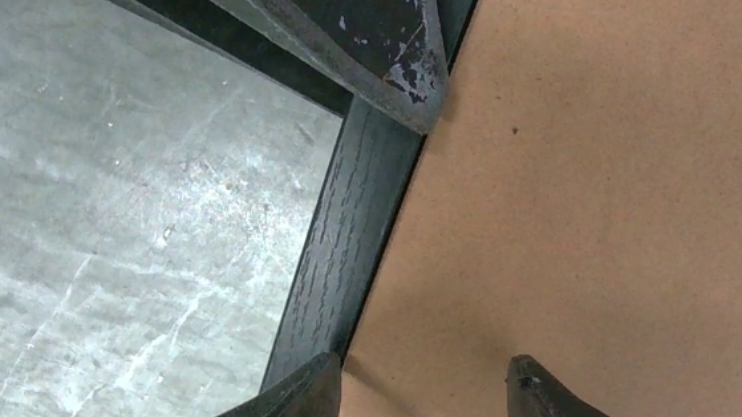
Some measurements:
- The board located at 696,215: how far in front of the fingers, along the direction the hand points?
- 2.6 cm
- Does the board located at 696,215 lie left or right of the jaws?
- right
